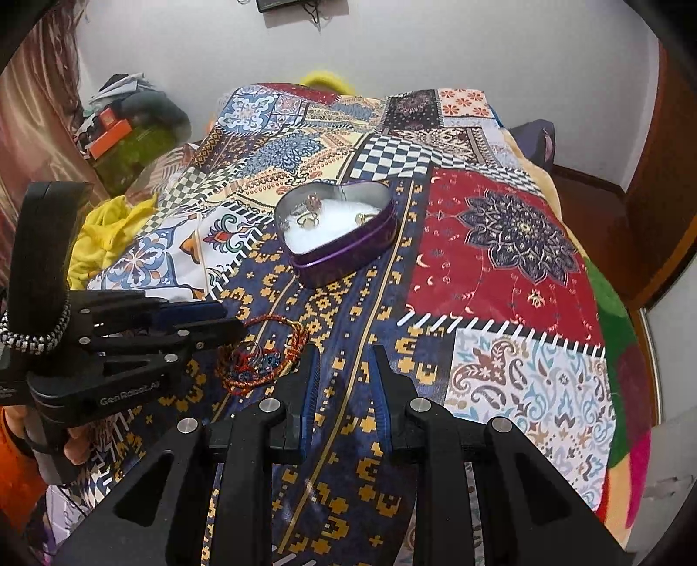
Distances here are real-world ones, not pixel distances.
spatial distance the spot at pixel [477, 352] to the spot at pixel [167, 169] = 118.7 centimeters.
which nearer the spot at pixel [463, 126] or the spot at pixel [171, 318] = The spot at pixel [171, 318].
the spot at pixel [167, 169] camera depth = 86.1 centimeters.
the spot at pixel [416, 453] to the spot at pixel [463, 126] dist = 62.4 centimeters.
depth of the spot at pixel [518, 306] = 14.7 centimeters.
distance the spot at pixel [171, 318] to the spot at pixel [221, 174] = 28.7 centimeters.
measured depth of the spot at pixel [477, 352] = 13.4 centimeters.
